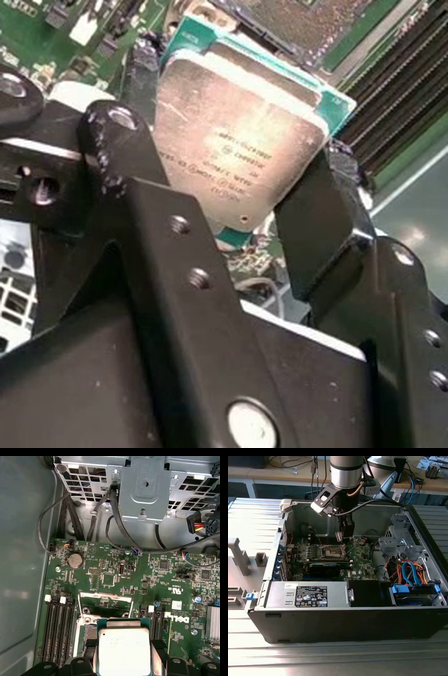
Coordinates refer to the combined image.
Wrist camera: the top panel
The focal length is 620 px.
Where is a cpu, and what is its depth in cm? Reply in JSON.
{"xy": [229, 125], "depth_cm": 14.3}
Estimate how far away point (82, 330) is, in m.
0.075
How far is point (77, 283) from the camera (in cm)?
10.0
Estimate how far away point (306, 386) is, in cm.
8.3
